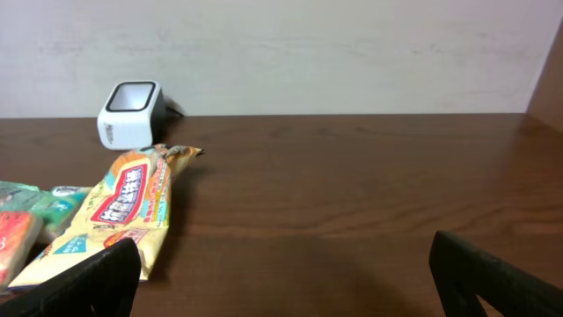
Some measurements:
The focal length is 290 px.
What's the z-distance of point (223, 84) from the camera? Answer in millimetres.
roughly 577 mm

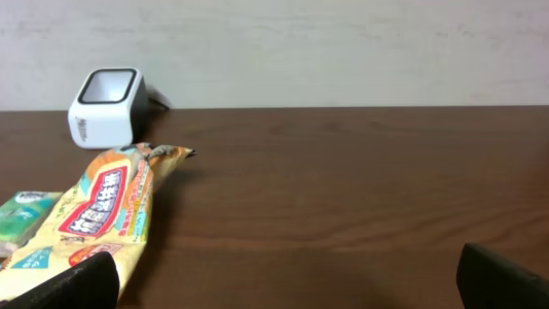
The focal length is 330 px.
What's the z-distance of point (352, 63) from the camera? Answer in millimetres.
roughly 569 mm

